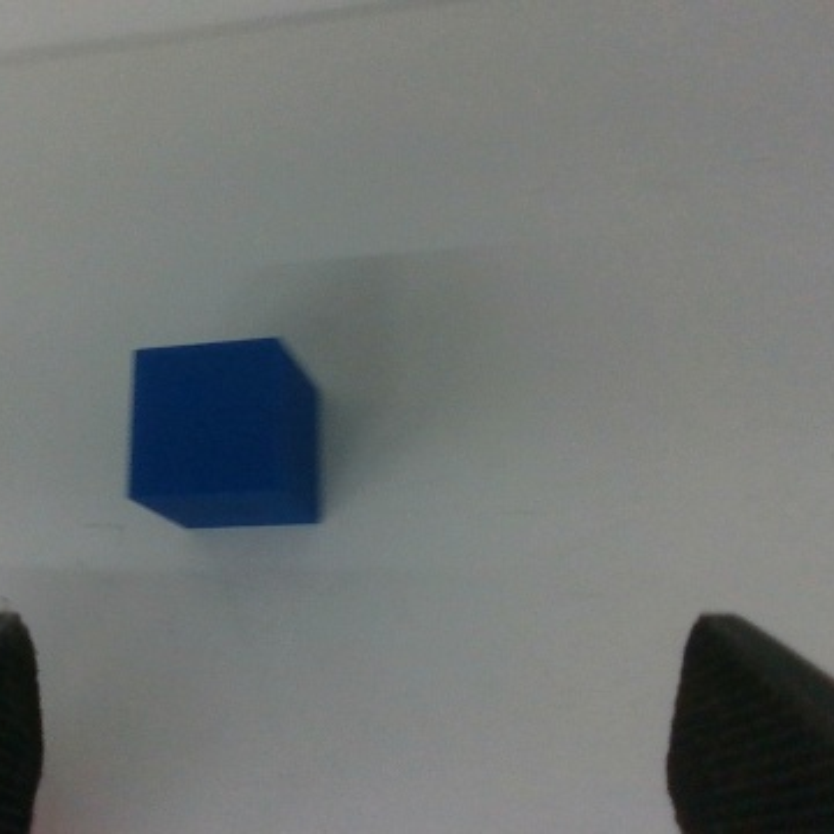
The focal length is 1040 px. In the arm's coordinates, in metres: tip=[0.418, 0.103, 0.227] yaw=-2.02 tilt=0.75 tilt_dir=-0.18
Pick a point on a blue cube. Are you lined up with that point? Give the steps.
Blue cube: pixel (223, 434)
Spot straight below the gripper: (488, 783)
Gap right in the picture: about -0.070 m
Gap up in the picture: about 0.099 m
Picture right, in the arm's axes = (cos(yaw), sin(yaw)) = (cos(-2.02), sin(-2.02)) = (-0.434, -0.901)
Picture up, in the arm's axes = (-sin(yaw), cos(yaw)) = (0.901, -0.434)
Move = gap right * picture right + gap up * picture up = -0.070 * (-0.434, -0.901) + 0.099 * (0.901, -0.434) = (0.120, 0.020) m
Target = tip + move = (0.418, 0.103) + (0.120, 0.020) = (0.538, 0.123) m
Length of the move = sqrt(0.120^2 + 0.020^2) = 0.122 m
Lined up (within 0.02 m)? 0.122 >= 0.02, so no
